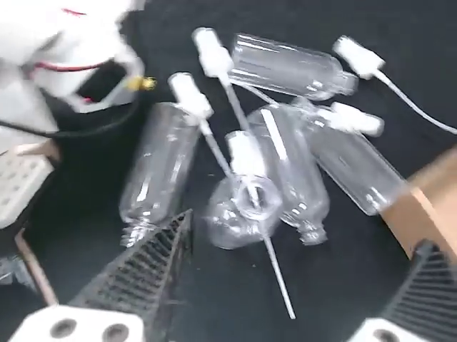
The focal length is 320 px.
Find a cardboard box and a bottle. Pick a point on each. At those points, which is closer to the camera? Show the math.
Cardboard box: at (423, 214), depth ~ 23.8 cm
Bottle: at (267, 64), depth ~ 29.7 cm
Compare the depths: 23.8 < 29.7
Closer to the camera: cardboard box
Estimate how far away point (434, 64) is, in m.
0.324
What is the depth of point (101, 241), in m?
0.246
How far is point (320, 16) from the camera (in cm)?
32.1
